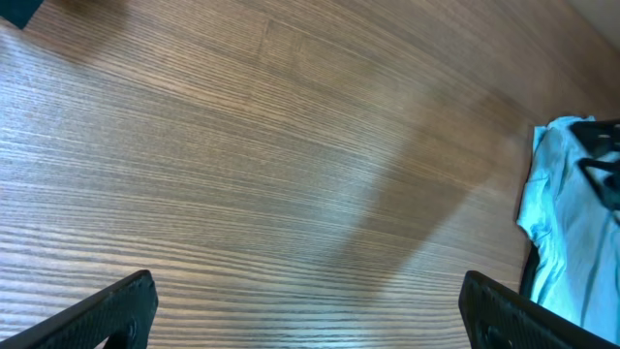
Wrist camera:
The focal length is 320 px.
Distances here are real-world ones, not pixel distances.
**Question:** Tell me how far it is between pixel (542, 243) and pixel (352, 103). Roughly is fine. Tell me briefly.
**Answer:** Straight-line distance, pixel (542, 243) to pixel (352, 103): 16 inches.

**Question:** So how far is pixel (268, 131) from pixel (257, 184)? Roughly is fine. Use a full sentence.
**Answer:** The distance from pixel (268, 131) to pixel (257, 184) is 2 inches.

**Question:** So how far away from us is pixel (176, 310) in this picture? Roughly is fine. Use a full sentence.
**Answer:** In this image, the depth of pixel (176, 310) is roughly 10 inches.

**Question:** Report the depth value at pixel (257, 184). Roughly is fine. Use a full sentence.
**Answer:** The z-distance from the camera to pixel (257, 184) is 12 inches.

**Question:** Between pixel (77, 308) and pixel (176, 310), how far is it? Roughly is fine. Use a full sentence.
**Answer:** From pixel (176, 310) to pixel (77, 308) it is 9 inches.

**Question:** Can you tell how far pixel (542, 243) is from the camera? Roughly is fine. Use a full sentence.
**Answer:** Pixel (542, 243) is at a depth of 20 inches.

**Question:** 20 inches: is pixel (284, 190) farther than that from the camera? (yes/no)
**Answer:** no

**Question:** Which of pixel (352, 103) or pixel (77, 308) is the shorter distance from the camera? Use a full sentence.
**Answer:** Comparing pixel (352, 103) with pixel (77, 308), the nearer to the camera is pixel (77, 308).

